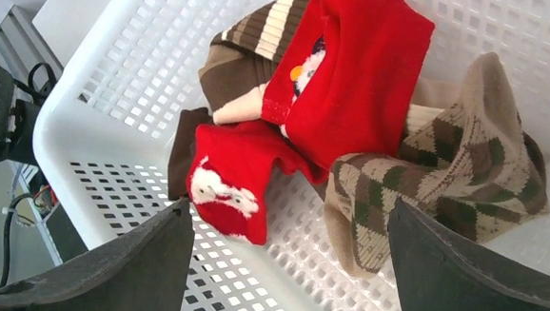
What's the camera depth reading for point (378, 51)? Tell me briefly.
Depth: 22.0 cm.
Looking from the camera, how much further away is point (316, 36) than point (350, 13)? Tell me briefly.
Approximately 4.4 cm.
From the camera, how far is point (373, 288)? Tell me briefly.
Close to 27.1 cm.
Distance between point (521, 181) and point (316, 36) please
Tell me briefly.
Roughly 15.2 cm in a straight line.
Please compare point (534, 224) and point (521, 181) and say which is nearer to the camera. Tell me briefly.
Point (521, 181), by the look of it.
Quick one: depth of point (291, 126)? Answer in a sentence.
It's roughly 25.8 cm from the lens.
